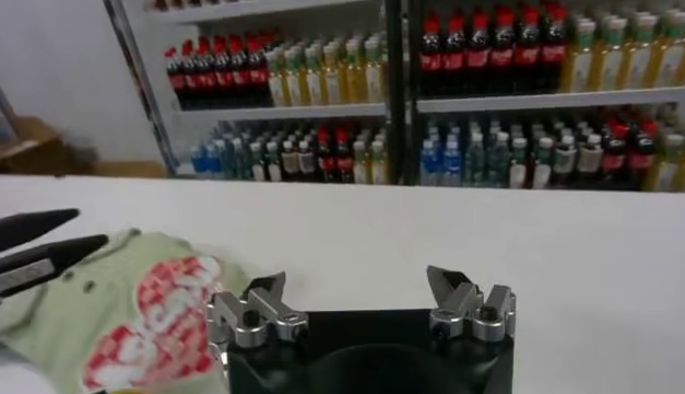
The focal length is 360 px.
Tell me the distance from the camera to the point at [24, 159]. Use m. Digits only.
2.29
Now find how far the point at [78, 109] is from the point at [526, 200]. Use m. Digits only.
2.79
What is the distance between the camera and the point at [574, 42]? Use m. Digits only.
1.04
